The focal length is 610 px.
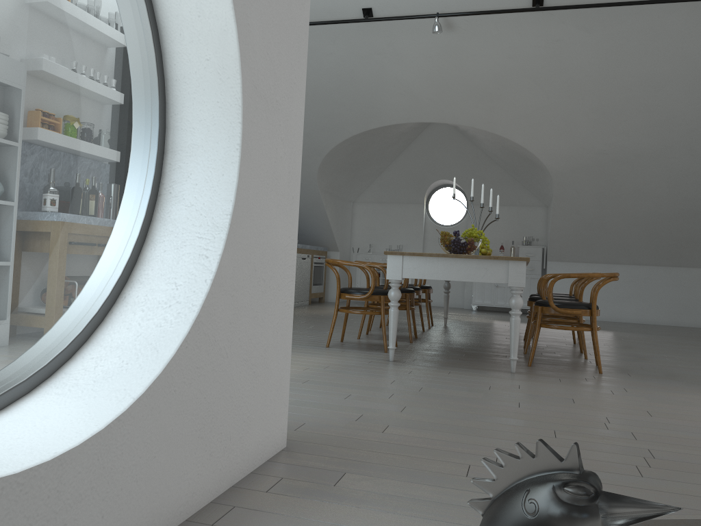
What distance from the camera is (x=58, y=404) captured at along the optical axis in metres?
1.35

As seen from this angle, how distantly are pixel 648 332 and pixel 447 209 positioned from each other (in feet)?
126

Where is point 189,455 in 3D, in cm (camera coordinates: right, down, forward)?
(-42, 55, 159)

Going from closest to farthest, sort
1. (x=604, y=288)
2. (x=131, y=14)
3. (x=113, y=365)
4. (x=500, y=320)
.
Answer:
(x=113, y=365) < (x=500, y=320) < (x=604, y=288) < (x=131, y=14)

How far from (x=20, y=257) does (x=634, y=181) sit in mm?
32971

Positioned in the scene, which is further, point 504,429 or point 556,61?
point 556,61

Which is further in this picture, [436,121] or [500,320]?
[500,320]

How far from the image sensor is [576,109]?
7.52 meters

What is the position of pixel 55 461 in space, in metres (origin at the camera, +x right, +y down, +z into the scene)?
(-0.55, 0.40, 1.13)

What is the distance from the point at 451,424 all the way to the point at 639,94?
5959mm

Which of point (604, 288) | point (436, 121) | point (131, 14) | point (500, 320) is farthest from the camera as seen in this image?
point (131, 14)

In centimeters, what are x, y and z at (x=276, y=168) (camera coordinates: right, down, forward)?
(-25, -26, 207)

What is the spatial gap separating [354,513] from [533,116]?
6897mm

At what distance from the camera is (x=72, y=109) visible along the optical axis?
33.5 m

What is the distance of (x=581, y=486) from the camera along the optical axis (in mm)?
1050

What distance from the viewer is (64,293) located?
33.2 m

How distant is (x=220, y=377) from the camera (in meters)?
1.74

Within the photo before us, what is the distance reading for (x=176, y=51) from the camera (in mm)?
1826

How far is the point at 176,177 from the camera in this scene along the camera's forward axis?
6.07 ft

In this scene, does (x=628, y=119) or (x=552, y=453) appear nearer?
(x=552, y=453)

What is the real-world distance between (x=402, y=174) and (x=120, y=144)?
2755cm

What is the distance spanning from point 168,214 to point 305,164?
7.55 metres

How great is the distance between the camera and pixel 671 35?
6537 millimetres
